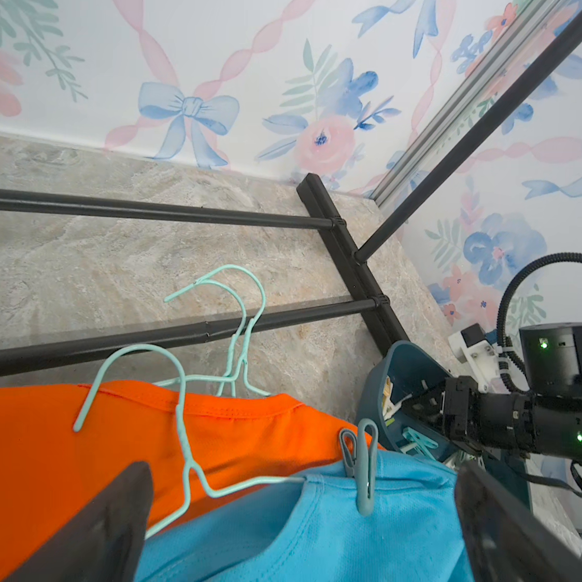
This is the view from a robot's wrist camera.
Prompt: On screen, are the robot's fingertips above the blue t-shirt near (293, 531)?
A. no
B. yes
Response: B

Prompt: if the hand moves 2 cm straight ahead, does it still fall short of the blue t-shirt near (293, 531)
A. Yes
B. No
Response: A

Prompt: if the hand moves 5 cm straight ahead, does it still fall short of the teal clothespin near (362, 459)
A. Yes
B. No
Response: A

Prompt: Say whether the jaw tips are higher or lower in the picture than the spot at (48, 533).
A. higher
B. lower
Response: A

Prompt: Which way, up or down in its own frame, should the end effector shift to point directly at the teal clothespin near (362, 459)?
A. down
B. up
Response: A

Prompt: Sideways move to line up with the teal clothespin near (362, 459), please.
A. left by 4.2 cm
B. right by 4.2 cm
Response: B

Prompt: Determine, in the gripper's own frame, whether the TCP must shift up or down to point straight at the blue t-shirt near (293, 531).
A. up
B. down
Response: B

